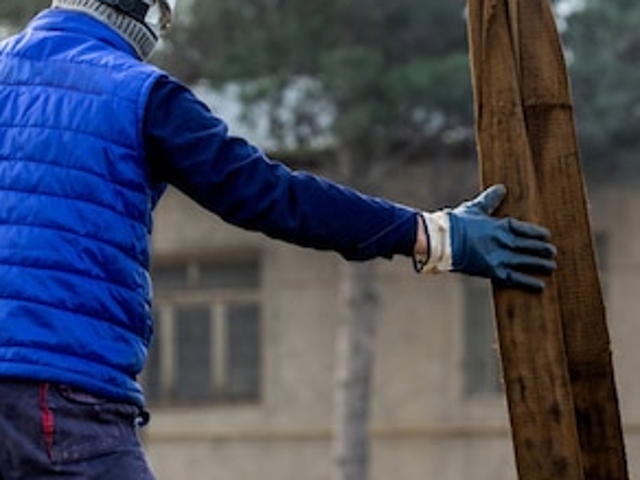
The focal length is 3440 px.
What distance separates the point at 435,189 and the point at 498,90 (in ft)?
111

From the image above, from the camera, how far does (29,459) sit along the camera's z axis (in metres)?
5.96

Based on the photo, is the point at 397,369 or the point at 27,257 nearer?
the point at 27,257

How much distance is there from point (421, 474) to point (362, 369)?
3433 millimetres

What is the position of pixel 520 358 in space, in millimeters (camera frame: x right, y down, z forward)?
(369, 218, 6328)

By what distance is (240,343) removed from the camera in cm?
4312

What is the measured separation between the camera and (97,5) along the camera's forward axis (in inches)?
249

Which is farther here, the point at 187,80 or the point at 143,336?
the point at 187,80

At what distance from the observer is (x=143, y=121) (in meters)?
6.05

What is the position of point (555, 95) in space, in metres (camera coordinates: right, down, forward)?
(0.45, -0.28, 6.54)

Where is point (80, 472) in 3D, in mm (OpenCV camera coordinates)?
(-416, 403, 5950)

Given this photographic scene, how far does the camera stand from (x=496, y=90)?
644cm

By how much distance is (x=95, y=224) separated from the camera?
6.01 metres

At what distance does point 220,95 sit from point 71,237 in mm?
33893

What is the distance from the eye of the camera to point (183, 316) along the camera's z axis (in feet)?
142

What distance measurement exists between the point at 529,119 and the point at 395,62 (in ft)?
105

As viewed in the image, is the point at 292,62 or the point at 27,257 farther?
the point at 292,62

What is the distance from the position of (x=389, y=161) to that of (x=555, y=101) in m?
32.3

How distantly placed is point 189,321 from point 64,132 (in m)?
37.4

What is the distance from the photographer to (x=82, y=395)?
5.98m

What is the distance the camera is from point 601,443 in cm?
653
